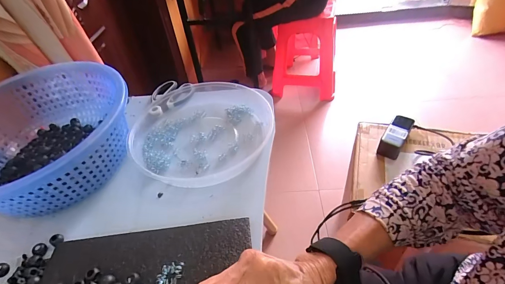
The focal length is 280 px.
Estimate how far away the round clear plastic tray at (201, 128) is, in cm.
47.9
